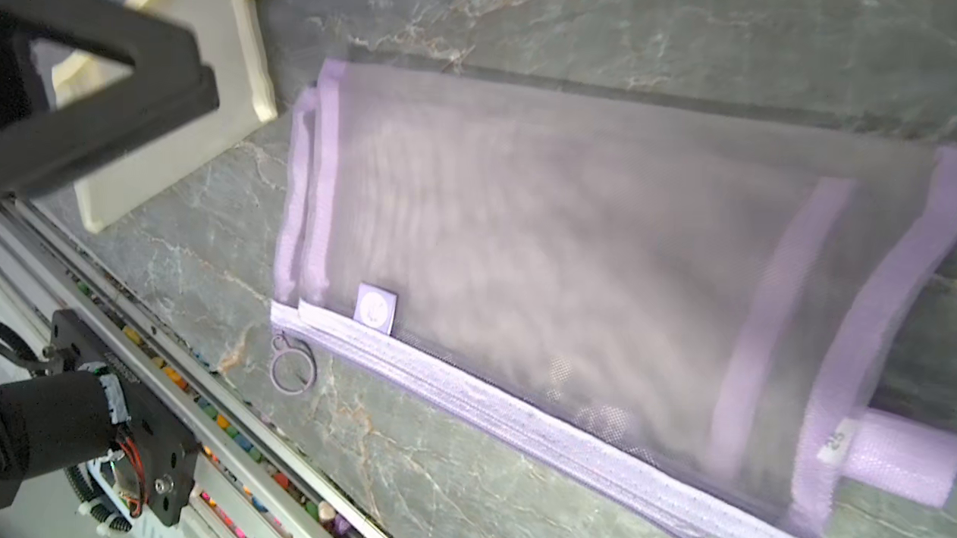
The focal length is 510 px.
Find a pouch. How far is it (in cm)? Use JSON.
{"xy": [563, 283], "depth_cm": 19.3}
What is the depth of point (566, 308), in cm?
19.4
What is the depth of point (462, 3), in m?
0.204
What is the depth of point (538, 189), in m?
0.195
